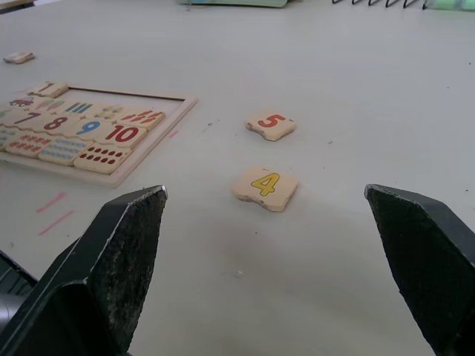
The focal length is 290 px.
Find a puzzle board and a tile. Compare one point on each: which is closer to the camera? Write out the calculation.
Puzzle board: pixel (90, 135), depth ≈ 23.8 cm
Tile: pixel (269, 188), depth ≈ 17.5 cm
Depths: 17.5 < 23.8
Closer to the camera: tile
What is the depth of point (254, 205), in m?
0.17
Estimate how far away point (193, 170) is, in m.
0.20
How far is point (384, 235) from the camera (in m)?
0.09
